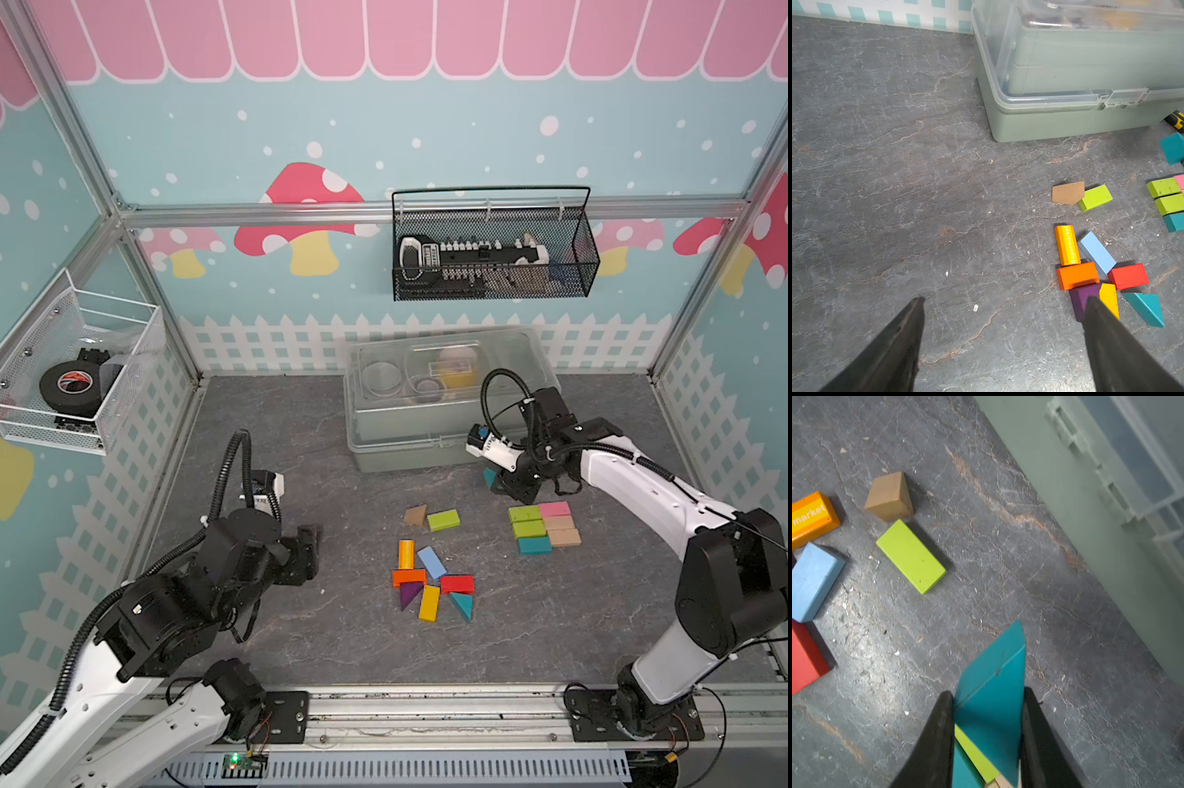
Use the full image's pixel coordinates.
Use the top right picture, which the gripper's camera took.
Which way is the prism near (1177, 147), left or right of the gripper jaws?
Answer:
That's right.
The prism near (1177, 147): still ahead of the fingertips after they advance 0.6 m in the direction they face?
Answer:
no
